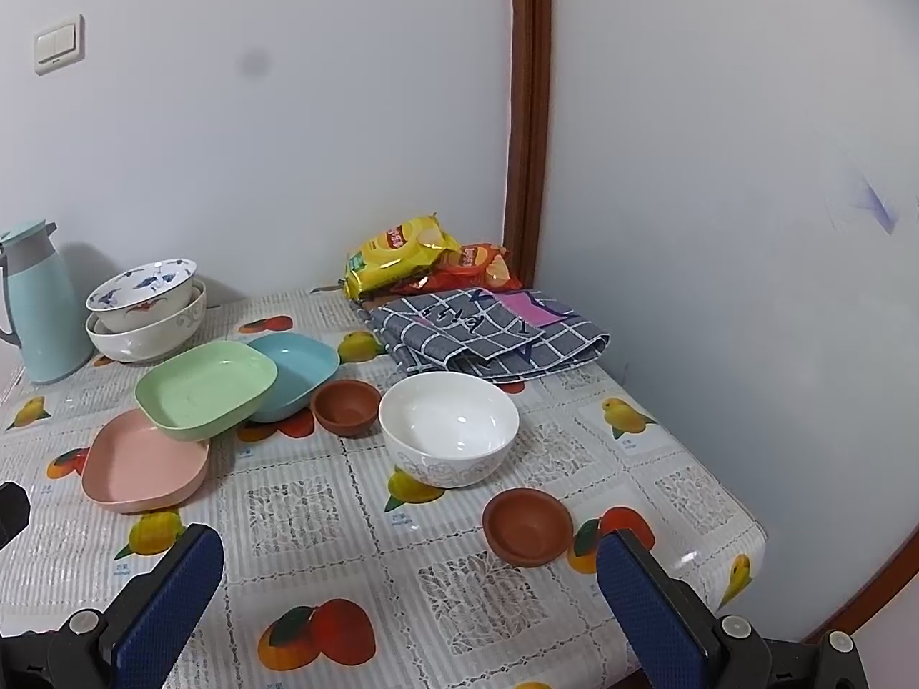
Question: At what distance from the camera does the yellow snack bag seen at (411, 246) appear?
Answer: It's roughly 0.638 m from the lens.

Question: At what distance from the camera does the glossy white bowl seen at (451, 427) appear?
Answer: It's roughly 0.433 m from the lens.

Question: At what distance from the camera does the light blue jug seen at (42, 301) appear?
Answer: It's roughly 0.461 m from the lens.

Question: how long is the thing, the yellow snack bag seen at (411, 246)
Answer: Roughly 0.168 m at its longest.

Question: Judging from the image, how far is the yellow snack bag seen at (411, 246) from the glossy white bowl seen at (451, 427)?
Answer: Roughly 0.334 m.

